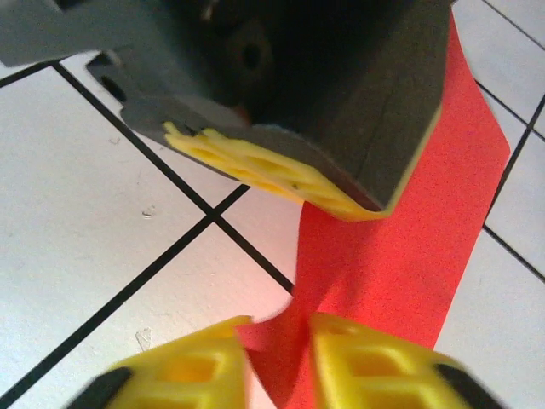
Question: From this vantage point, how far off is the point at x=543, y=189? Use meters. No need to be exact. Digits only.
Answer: 0.20

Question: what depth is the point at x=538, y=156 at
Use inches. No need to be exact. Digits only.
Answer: 8

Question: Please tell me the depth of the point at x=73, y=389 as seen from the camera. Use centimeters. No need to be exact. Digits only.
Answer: 10

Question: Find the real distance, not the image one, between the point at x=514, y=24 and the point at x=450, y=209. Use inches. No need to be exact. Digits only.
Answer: 8

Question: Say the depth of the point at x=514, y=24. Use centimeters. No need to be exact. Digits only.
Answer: 28

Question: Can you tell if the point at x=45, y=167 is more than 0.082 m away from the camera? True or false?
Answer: True

